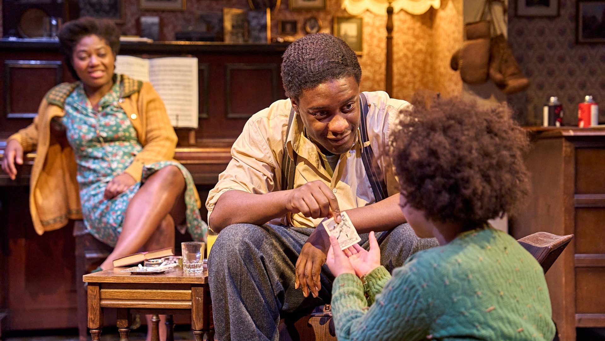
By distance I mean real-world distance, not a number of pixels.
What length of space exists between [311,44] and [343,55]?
0.41 ft

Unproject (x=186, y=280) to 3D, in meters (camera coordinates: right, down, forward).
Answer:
(-0.41, 0.39, 2.10)

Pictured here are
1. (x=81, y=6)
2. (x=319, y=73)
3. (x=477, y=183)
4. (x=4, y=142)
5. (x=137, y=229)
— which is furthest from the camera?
(x=81, y=6)

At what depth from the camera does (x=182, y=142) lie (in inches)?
162

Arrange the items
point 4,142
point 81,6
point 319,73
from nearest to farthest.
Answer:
1. point 319,73
2. point 4,142
3. point 81,6

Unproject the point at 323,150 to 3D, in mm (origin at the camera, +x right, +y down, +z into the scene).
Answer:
(80, -78, 2242)

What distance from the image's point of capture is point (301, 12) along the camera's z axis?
5156mm

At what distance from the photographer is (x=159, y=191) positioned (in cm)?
318

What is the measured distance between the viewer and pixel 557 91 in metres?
4.97

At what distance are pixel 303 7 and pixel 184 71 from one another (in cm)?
152

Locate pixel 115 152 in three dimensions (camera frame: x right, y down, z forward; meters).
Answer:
(-1.11, -0.11, 3.50)

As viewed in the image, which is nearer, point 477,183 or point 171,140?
point 477,183

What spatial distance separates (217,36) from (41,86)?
4.61 ft

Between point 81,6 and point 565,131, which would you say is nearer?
point 565,131

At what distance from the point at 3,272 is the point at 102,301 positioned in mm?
2036

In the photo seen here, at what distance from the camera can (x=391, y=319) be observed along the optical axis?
1.25 meters

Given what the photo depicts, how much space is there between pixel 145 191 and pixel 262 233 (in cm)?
145

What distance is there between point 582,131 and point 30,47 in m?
3.58

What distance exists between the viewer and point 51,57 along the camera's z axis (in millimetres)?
4090

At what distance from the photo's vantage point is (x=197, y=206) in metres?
3.45

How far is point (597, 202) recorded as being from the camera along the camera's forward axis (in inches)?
133

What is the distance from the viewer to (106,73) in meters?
3.58

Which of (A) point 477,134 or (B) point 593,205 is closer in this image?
(A) point 477,134
